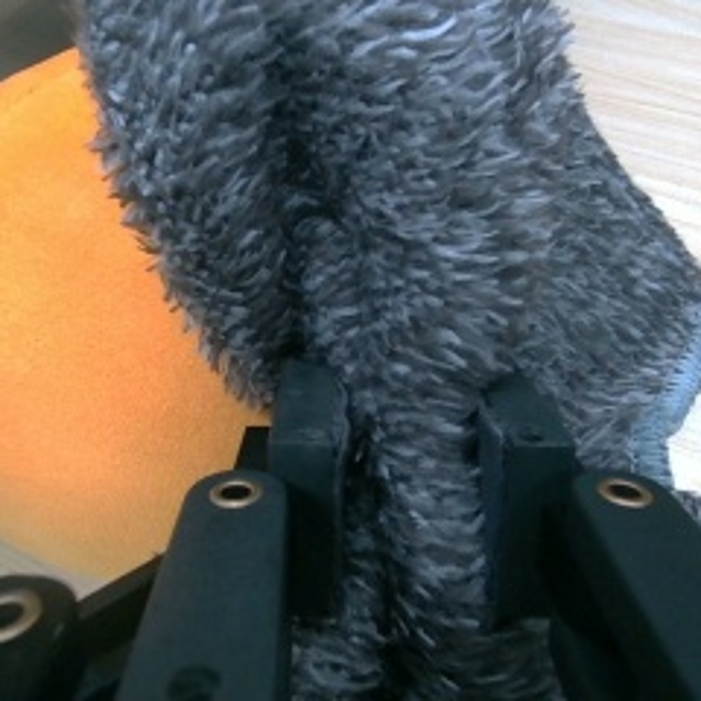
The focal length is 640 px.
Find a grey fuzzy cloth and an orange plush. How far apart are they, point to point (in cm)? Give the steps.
Grey fuzzy cloth: pixel (401, 226), depth ≈ 8.1 cm
Orange plush: pixel (4, 328), depth ≈ 9.4 cm
Gap across the image ≈ 5.9 cm
Depth gap = 9.4 - 8.1 = 1.3 cm
Distance = √(gap across the image² + depth gap²) = √(5.9² + 1.3²) = 6.0 cm
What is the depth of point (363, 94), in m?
0.08
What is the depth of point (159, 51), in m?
0.07
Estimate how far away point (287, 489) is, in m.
0.07
